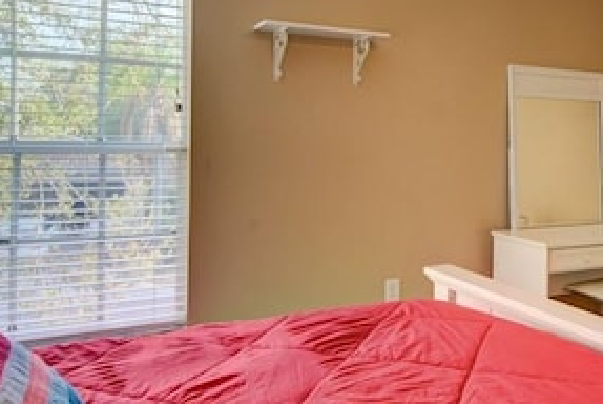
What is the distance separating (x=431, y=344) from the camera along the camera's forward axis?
1.70m

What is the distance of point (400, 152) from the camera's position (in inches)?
135

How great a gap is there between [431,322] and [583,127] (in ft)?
8.37

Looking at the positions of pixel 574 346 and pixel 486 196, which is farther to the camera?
pixel 486 196

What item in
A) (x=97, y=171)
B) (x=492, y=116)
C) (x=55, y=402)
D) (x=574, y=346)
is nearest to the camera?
(x=55, y=402)

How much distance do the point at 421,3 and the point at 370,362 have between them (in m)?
2.34

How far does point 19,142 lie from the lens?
282 cm

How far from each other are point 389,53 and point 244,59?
0.78m

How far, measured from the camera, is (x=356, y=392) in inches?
57.7

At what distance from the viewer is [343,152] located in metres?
3.30

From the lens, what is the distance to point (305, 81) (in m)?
3.20

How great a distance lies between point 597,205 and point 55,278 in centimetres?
302

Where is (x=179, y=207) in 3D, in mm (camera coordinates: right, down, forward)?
(-515, 13, 3062)

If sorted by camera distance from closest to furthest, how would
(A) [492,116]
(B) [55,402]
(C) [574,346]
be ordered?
(B) [55,402] → (C) [574,346] → (A) [492,116]

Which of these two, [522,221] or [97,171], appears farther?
[522,221]

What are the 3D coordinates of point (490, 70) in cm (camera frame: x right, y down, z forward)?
(110, -77, 357)

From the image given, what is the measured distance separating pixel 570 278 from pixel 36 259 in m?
2.72

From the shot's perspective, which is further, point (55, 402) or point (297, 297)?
point (297, 297)

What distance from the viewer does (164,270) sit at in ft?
10.0

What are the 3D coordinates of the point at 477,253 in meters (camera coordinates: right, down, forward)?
(1.03, 0.30, 3.64)

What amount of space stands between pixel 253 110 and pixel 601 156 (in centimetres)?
228

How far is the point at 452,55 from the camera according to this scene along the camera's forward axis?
3.48m

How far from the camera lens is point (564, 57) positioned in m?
3.75
